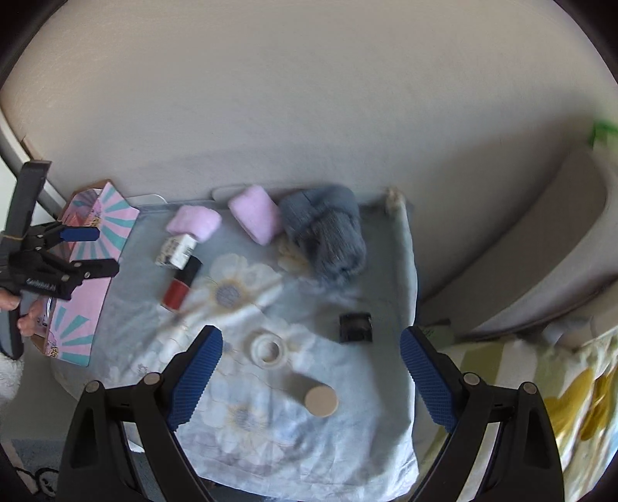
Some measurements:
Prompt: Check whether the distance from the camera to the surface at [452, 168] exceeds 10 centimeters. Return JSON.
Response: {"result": true}

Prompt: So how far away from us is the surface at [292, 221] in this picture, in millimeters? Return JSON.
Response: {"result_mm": 254}

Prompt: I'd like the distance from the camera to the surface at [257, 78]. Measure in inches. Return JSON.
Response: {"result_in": 6.7}

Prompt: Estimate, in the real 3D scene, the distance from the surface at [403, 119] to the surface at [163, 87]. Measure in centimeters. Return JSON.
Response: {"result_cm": 25.5}

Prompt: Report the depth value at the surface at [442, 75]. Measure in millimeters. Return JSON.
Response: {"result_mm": 146}

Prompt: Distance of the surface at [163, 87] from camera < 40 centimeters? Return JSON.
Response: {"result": true}

